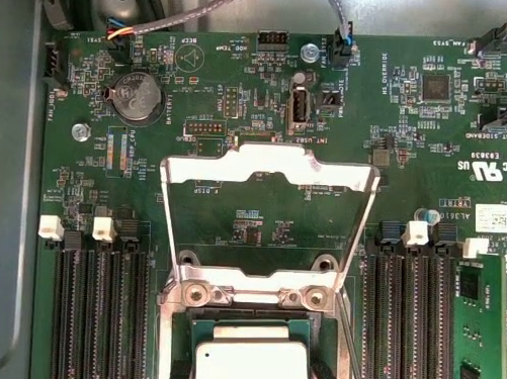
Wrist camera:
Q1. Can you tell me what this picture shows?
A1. It shows a green computer motherboard inside a metal case, with a processor socket at the bottom center and rows of dark memory slots on both sides.

Q2. How far is the green motherboard at 239,95 from where the picture was taken (millimetres)?
A2. 166 millimeters

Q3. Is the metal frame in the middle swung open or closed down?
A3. It is swung open.

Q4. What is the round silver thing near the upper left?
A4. A coin cell battery

Q5. Would the round coin battery at 135,99 make it through a 8 millimeters-wide passage?
A5. no

